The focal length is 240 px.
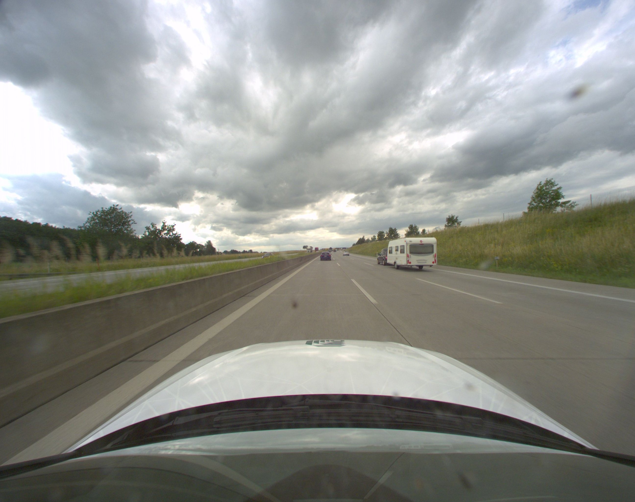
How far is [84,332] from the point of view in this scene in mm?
2960

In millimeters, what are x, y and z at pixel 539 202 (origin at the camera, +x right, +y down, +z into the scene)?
(30957, -6565, 33835)

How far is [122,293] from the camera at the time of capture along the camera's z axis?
3766 millimetres

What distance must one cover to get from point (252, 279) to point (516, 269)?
19143mm

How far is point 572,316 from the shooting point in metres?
5.32

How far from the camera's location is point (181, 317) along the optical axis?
485 cm

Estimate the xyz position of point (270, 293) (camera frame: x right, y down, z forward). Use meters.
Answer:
(-1.94, 1.61, 8.95)

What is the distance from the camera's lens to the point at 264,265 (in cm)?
1203

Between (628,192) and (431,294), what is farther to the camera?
(628,192)

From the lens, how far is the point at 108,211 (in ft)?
122

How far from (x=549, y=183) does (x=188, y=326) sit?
46.3 m

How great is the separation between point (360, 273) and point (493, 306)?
9.75 m

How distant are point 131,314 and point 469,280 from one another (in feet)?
43.0

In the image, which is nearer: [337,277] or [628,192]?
[337,277]

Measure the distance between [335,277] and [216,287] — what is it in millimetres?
7897

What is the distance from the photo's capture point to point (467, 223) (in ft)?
134

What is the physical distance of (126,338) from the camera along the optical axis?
3.53 metres

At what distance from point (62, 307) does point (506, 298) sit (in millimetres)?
9983

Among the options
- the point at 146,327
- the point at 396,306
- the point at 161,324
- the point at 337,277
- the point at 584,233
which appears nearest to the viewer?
the point at 146,327

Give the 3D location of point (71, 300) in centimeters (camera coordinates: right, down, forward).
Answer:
(-333, 67, 316)

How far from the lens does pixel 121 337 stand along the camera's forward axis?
11.5 ft

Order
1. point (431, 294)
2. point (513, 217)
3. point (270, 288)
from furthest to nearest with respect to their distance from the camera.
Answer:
1. point (513, 217)
2. point (270, 288)
3. point (431, 294)

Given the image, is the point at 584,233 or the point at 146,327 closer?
the point at 146,327
